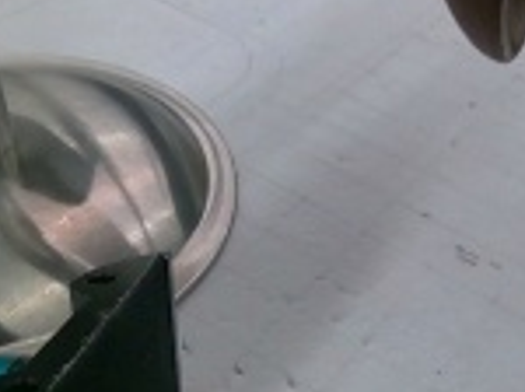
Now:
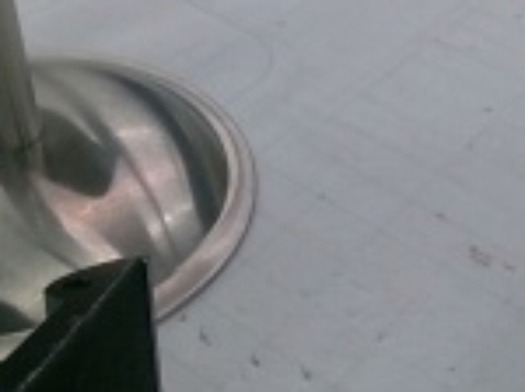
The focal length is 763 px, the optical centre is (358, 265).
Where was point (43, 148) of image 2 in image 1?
[17, 157]
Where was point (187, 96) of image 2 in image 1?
[165, 99]
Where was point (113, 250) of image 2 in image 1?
[92, 260]
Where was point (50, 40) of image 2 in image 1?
[25, 45]
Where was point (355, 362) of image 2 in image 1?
[340, 367]
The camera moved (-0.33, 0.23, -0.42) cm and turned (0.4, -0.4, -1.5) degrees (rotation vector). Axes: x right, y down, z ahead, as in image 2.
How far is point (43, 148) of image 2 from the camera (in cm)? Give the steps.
In image 1: (17, 157)
Lens distortion: small
With the camera's turn undone = (17, 157) rotated by (-0.4, 0.4, 1.5) degrees = (27, 154)
Disparity in x = 27 − 43 = -16 px
Pixels from centre = 27 − 358 = -331 px
Depth = (focal length × move right − pixels from centre × move ahead) / disparity = (763 × (-0.33) − (-331) × (-0.42)) / (-16) = (-251.79 − 139.02) / (-16) = -390.81 / (-16) = 24.4 cm
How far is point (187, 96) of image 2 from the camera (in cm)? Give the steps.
In image 1: (165, 99)
Lens distortion: small
With the camera's turn undone = (165, 99) rotated by (-0.4, 0.4, 1.5) degrees = (175, 100)
Disparity in x = 175 − 187 = -12 px
Pixels from centre = 175 − 358 = -183 px
Depth = (focal length × move right − pixels from centre × move ahead) / disparity = (763 × (-0.33) − (-183) × (-0.42)) / (-12) = (-251.79 − 76.86) / (-12) = -328.65 / (-12) = 27.4 cm
